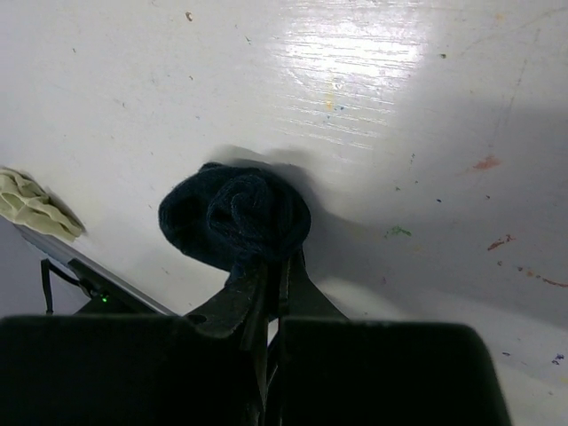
- Distance from camera: which is greater, the point at (41,196) or the point at (279,221)?
1. the point at (279,221) 2. the point at (41,196)
- 2
- Checking: how far is the point at (521,305) from my camera right now?
1. 0.081 m 2. 0.159 m 3. 0.113 m
- 3
- Please tell me the depth of the point at (325,106) as seen from the camera.
1. 0.070 m 2. 0.109 m
- 2
- Not the pixel distance, the real one: how far is the point at (521,305) from the point at (293,239)?
1. 0.080 m 2. 0.144 m
- 1
- Say the depth of the point at (293,239).
1. 0.578 m 2. 0.277 m 3. 0.132 m
- 3
- need distance the point at (64,48) to the point at (159,23)
1. 0.038 m 2. 0.080 m
- 2
